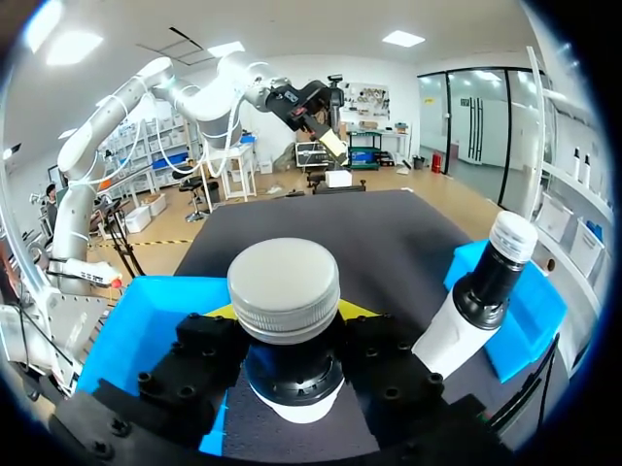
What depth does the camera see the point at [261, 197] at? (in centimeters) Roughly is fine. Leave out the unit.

279

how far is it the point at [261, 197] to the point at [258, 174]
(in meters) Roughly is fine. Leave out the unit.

1.26

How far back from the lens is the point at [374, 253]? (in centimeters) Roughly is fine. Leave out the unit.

38

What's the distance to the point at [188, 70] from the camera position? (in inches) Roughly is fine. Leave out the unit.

113

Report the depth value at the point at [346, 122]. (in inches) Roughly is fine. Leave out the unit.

154

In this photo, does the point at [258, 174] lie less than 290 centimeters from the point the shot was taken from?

No

